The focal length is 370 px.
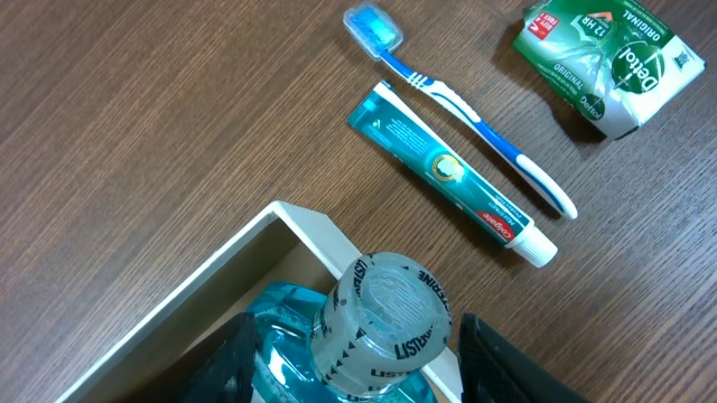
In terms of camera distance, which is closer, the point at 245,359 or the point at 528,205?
the point at 245,359

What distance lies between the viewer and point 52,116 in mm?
260

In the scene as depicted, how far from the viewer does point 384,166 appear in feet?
0.761

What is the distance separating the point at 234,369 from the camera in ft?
0.262

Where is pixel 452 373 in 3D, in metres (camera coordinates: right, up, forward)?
(0.038, -0.071, 0.150)

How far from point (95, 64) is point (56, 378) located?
0.220 m

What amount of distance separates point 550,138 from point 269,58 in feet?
0.623

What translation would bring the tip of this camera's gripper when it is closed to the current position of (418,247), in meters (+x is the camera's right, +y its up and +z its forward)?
(0.038, 0.005, 0.130)

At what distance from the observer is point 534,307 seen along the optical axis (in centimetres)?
21.6

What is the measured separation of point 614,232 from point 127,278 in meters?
0.312

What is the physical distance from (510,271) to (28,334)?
12.73 inches

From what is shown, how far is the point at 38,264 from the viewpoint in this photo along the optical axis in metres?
0.251

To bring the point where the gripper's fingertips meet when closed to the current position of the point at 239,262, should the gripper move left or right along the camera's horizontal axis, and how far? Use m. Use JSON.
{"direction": "left", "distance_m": 0.051}

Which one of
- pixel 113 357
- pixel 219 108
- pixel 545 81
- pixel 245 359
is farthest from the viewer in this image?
pixel 219 108

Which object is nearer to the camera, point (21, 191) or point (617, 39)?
point (617, 39)

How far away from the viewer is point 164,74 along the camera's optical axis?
25.4 cm

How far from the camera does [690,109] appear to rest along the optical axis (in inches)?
8.51

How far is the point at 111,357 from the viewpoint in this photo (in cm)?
13.8

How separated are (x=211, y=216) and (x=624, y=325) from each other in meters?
0.263

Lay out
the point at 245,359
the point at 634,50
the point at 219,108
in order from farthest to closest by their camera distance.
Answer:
1. the point at 219,108
2. the point at 634,50
3. the point at 245,359

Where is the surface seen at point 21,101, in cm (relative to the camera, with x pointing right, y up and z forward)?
(-24.7, 7.4, 26.3)

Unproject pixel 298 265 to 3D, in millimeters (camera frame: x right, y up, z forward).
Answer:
(-38, -40, 230)

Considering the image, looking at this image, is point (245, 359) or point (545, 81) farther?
point (545, 81)

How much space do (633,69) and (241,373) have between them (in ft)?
0.761

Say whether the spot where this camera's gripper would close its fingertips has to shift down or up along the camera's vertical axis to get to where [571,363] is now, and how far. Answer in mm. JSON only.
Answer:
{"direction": "down", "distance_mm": 61}

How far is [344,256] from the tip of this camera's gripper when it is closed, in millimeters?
69

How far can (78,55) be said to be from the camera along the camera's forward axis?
0.859 feet
